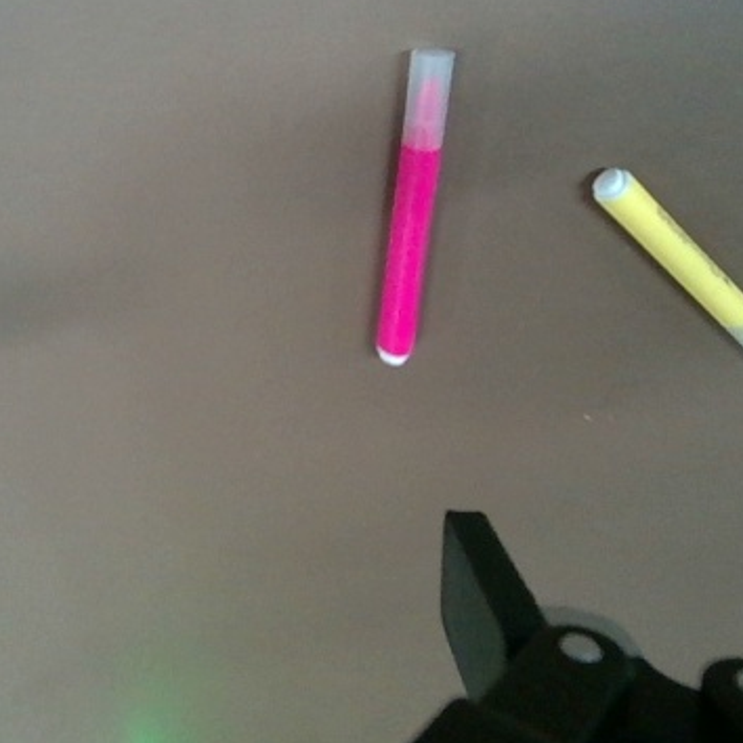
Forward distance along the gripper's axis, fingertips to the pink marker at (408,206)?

16.1 centimeters

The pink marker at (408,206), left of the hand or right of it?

Right

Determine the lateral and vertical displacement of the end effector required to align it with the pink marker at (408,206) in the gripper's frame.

7.1 centimeters right; 6.6 centimeters up

